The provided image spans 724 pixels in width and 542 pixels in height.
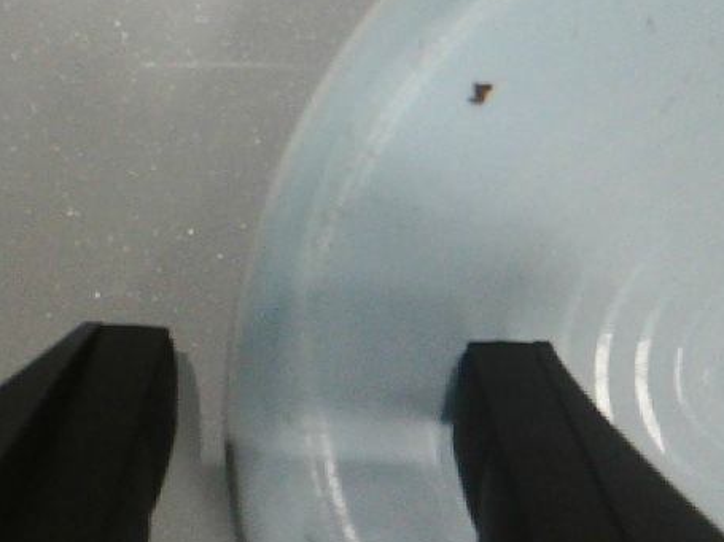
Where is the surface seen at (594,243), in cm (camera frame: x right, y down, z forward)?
(3.8, -0.4, 12.8)

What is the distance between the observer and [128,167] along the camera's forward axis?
0.398ft

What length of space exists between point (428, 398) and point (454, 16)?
0.06 m

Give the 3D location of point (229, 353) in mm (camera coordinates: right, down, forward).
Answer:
(-21, 13, 124)

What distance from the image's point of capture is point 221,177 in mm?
123

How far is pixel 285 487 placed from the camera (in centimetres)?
12.7

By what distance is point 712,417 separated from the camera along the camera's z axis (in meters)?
0.14

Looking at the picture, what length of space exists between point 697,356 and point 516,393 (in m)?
0.05

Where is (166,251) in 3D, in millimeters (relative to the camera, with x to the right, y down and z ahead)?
(-32, -3, 125)

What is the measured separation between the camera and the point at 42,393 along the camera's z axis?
89mm

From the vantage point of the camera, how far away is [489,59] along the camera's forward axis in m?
0.12

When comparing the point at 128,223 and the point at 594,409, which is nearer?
the point at 594,409

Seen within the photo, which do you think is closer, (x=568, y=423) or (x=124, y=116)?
(x=568, y=423)

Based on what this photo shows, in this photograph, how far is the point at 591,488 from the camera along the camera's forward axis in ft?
0.28

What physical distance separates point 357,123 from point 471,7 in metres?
0.03

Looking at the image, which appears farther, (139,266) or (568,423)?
(139,266)

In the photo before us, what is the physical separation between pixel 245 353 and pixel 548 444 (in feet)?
0.16

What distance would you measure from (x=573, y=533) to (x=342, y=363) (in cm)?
5.3

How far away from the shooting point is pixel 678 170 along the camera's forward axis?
127 mm

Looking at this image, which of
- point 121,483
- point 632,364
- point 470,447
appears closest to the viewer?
point 121,483

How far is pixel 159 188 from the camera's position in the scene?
12.2 centimetres

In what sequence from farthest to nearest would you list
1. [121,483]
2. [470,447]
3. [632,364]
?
[632,364]
[470,447]
[121,483]

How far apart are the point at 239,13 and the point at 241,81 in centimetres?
1.1
